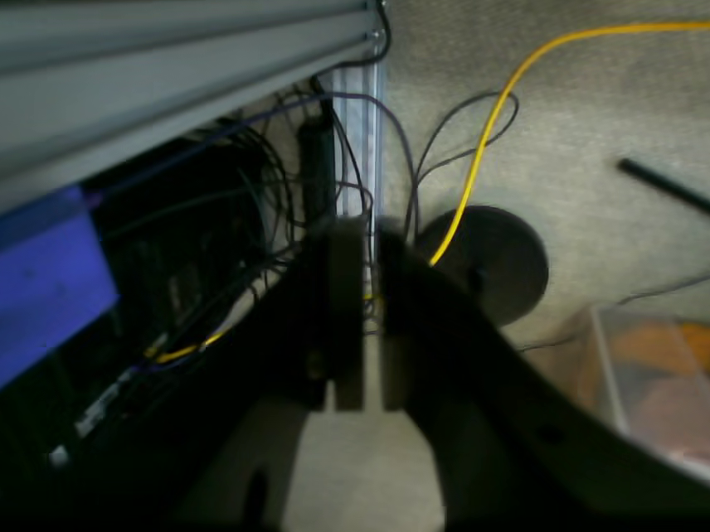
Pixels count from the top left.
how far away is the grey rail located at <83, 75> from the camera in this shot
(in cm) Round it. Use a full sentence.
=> The grey rail located at <83, 75> lies at roughly 18 cm from the camera.
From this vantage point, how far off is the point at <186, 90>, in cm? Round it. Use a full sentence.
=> The estimated depth of the point at <186, 90> from the camera is 24 cm.
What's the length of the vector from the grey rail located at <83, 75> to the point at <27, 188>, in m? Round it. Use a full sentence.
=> The estimated distance from the point at <27, 188> to the grey rail located at <83, 75> is 0.05 m.
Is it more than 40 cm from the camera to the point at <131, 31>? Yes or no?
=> No.
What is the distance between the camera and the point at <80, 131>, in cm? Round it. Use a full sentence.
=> The camera sees the point at <80, 131> at a depth of 18 cm.
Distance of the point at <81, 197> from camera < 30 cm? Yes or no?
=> Yes.
